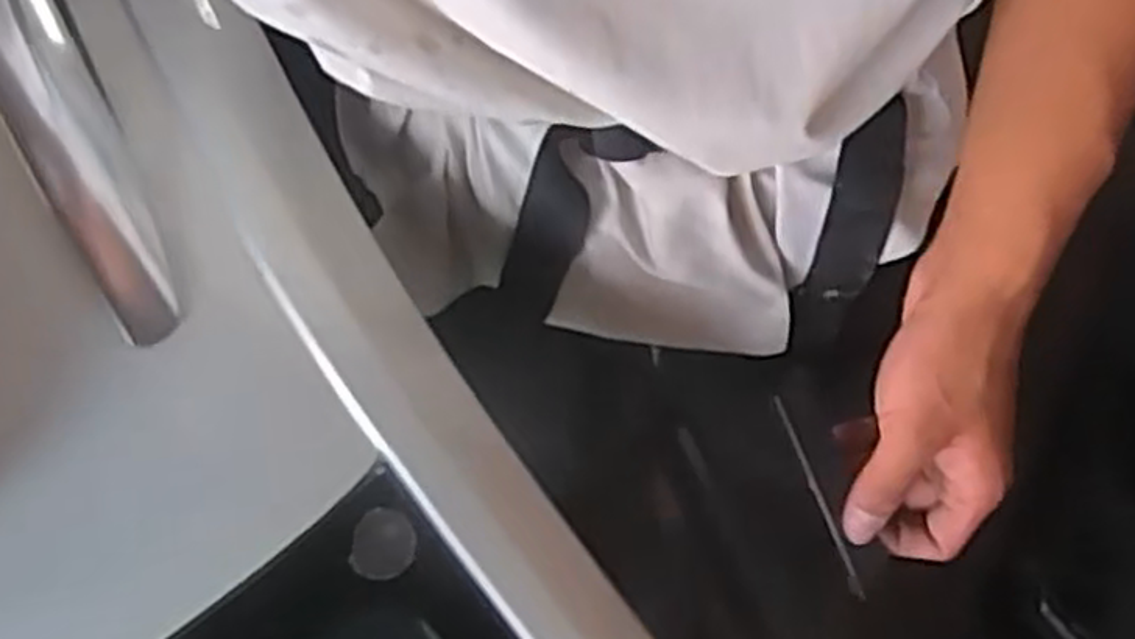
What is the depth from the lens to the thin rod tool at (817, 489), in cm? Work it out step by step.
Opposite edges: (777, 394), (862, 601)
Actual span across the line of sight ~ 10.0 cm
Span in pixels = sqrt((862 - 777)**2 + (601 - 394)**2) = 224 px
Focal length ~ 1100 px
Depth = focal length * actual span / span in pixels = 1100 * 10.0 / 224 = 49.1 cm
